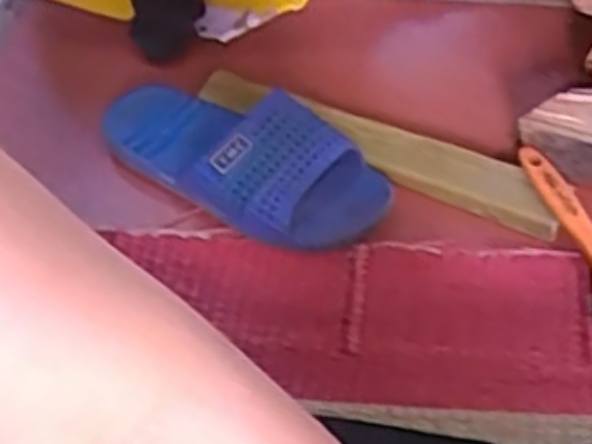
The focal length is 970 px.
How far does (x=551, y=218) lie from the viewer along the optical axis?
626mm

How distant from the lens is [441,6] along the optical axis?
2.611 feet

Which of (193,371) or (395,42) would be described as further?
(395,42)

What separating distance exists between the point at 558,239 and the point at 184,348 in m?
0.394

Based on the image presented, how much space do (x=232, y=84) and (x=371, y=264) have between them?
0.595 feet

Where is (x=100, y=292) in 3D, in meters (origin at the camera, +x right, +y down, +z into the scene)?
(-0.053, 0.020, 0.280)

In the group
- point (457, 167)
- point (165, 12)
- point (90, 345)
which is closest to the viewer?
point (90, 345)

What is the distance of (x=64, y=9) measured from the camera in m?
0.820

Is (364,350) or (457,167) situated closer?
(364,350)

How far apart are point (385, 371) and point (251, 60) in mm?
295

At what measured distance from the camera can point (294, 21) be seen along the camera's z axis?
798mm

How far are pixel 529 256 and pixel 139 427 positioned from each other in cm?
40.3

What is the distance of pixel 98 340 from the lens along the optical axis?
273mm

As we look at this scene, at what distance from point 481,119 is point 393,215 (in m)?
0.120

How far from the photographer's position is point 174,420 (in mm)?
285

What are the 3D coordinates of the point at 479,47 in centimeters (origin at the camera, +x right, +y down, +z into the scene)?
(15.0, -14.3, 78.4)

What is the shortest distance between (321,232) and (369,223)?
33 mm

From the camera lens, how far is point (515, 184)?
0.646 meters

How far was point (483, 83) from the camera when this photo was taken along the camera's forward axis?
759 mm

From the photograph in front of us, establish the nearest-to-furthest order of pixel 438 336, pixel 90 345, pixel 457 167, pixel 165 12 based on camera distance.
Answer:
pixel 90 345
pixel 438 336
pixel 457 167
pixel 165 12

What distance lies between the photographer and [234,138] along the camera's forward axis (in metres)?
0.656

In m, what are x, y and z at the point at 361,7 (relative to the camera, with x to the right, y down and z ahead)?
(0.055, -0.177, 0.808)
